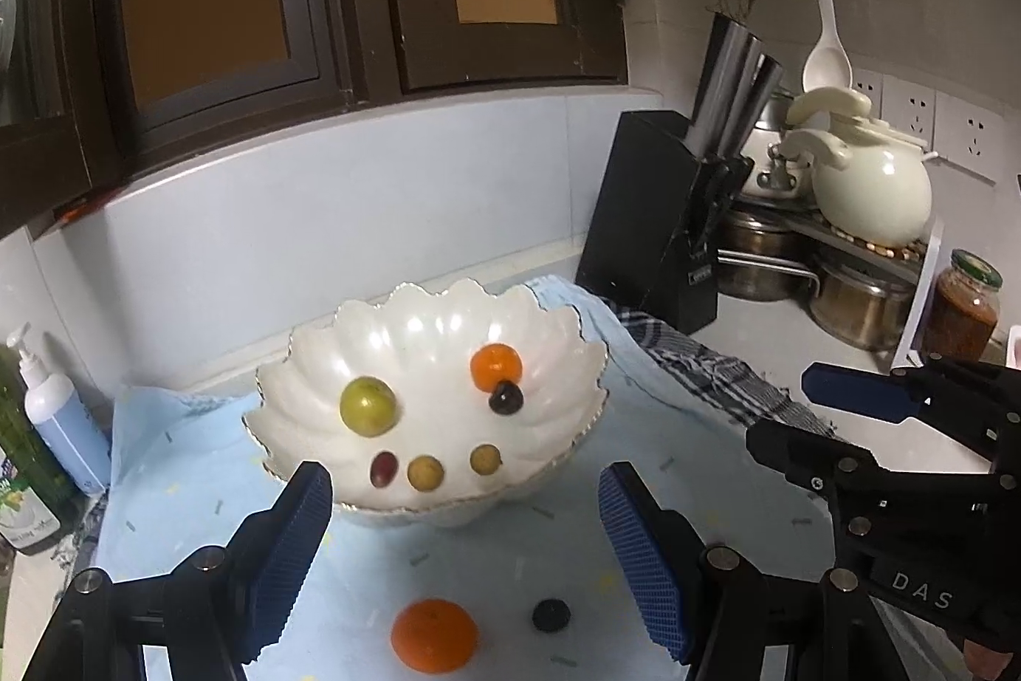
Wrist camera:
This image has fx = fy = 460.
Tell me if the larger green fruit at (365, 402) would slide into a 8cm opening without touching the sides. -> yes
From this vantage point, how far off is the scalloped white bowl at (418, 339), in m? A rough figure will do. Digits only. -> 0.45
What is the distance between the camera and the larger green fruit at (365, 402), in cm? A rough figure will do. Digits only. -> 35
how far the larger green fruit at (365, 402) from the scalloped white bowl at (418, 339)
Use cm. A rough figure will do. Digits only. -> 12
